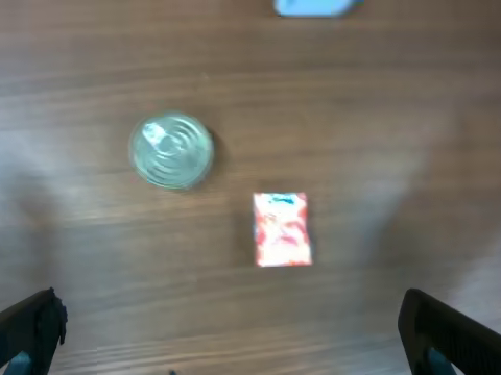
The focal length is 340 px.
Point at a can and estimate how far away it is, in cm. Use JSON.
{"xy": [171, 150], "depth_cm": 32.5}
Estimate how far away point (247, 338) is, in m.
0.35
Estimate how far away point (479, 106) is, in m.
0.42
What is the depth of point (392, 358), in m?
0.37
